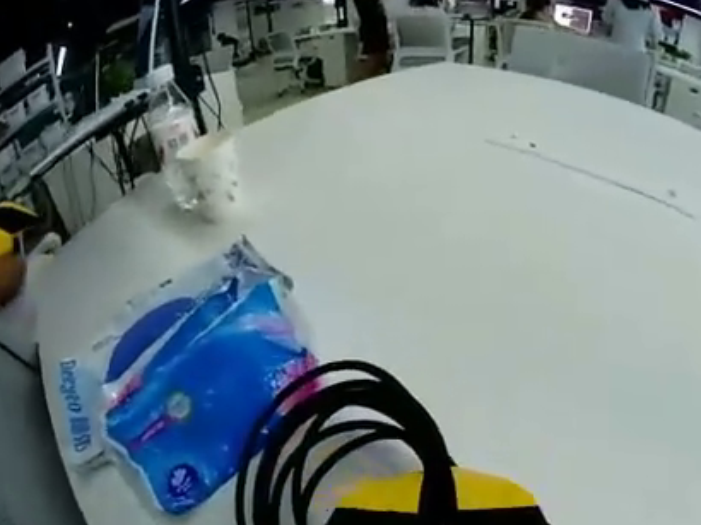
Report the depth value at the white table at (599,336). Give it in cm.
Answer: ~19 centimeters.
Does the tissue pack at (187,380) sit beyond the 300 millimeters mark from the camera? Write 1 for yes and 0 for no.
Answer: 0
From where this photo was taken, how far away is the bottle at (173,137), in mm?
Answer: ~358 millimeters.
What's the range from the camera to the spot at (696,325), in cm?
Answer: ~17 centimeters.
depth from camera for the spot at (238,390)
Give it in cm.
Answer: ~19 centimeters.
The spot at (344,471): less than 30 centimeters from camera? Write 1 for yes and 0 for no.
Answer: 1
